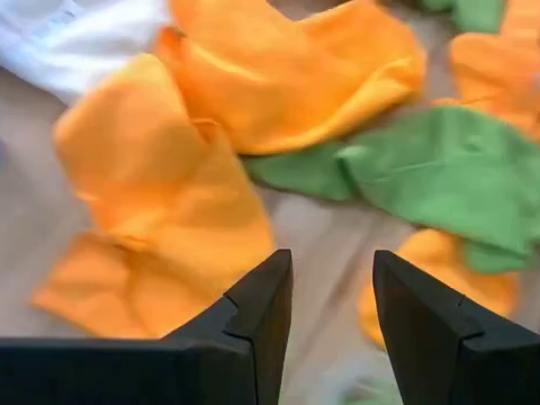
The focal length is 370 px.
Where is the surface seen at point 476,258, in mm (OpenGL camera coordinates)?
(204, -55, -340)

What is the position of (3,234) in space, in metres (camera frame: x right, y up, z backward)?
(-0.225, -0.027, -0.329)

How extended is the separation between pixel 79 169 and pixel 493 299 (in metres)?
0.41

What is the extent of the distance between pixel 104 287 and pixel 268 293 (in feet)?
0.93

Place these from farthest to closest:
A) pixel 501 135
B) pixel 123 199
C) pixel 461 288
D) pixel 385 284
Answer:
pixel 501 135 > pixel 461 288 > pixel 123 199 > pixel 385 284

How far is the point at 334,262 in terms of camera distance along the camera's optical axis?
36.3 cm

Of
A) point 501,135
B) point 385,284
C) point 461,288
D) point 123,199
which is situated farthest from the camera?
point 501,135

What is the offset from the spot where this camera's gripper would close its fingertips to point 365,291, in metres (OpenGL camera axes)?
(0.076, -0.070, -0.250)

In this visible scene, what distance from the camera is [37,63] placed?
0.32m

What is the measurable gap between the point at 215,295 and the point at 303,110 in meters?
0.19

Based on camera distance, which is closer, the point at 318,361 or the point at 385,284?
the point at 385,284

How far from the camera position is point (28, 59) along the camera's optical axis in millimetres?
322

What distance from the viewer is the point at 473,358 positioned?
0.172 feet

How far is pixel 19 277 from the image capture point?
0.32m

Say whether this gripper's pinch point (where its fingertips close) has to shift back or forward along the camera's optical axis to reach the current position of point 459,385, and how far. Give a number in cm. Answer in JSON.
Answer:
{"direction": "back", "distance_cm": 5.2}

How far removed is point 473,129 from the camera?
39.4cm

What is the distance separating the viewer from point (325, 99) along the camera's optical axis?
0.37 metres

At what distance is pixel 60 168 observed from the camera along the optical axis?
349 millimetres

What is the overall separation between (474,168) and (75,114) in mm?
373

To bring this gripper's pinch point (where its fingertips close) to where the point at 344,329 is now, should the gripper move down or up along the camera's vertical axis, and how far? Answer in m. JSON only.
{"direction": "down", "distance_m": 0.103}

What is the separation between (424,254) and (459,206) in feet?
0.20

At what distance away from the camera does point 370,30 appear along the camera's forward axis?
1.347ft

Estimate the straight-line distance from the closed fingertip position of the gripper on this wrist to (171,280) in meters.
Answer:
0.24

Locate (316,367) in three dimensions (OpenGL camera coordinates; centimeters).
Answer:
(4.4, -15.4, -33.5)

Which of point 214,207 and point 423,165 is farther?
point 423,165

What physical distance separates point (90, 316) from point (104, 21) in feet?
0.87
